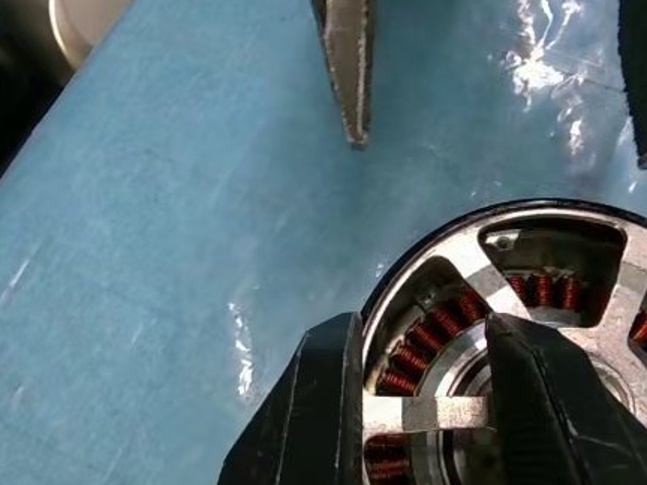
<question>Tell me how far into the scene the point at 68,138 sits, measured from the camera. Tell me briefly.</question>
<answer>About 19.3 cm.</answer>
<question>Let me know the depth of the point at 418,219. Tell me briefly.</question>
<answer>The camera is 17.6 cm from the point at 418,219.</answer>
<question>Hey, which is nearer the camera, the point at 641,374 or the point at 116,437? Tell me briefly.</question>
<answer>It's the point at 641,374.</answer>
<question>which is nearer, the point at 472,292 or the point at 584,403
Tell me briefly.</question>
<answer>The point at 584,403 is closer.</answer>
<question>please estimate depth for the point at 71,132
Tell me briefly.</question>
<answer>It's 19.4 cm away.</answer>
